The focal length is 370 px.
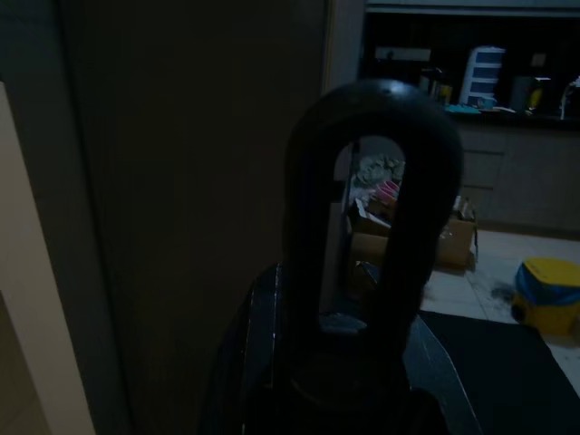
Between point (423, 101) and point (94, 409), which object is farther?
point (94, 409)

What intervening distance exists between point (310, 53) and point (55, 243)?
0.57m

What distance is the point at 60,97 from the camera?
647mm

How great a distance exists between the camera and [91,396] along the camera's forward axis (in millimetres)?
852

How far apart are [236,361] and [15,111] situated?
67.9 cm

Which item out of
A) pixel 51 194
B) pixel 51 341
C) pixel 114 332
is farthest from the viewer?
pixel 114 332

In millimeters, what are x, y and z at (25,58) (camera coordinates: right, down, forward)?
(-414, -249, 570)

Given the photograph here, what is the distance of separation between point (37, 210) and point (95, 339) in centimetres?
34.6

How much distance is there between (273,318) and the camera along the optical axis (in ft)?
0.25

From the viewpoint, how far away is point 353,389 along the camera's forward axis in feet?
0.23

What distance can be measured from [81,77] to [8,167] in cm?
19.5

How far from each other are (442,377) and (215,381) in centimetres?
4.3

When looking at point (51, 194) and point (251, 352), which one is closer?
point (251, 352)

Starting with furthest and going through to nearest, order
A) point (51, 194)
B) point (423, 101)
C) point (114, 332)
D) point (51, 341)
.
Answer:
1. point (114, 332)
2. point (51, 341)
3. point (51, 194)
4. point (423, 101)

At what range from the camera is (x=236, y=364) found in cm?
6.8

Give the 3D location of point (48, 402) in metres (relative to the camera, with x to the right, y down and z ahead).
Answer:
(-0.582, 0.439, 0.877)

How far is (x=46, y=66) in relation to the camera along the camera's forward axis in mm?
609

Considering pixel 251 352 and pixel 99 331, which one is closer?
pixel 251 352

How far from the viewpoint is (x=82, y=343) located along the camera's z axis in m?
0.80

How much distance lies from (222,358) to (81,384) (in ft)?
3.10

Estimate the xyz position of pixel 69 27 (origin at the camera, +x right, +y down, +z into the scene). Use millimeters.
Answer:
(-375, -321, 616)

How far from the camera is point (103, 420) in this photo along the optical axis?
903 mm

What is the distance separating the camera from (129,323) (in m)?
0.88
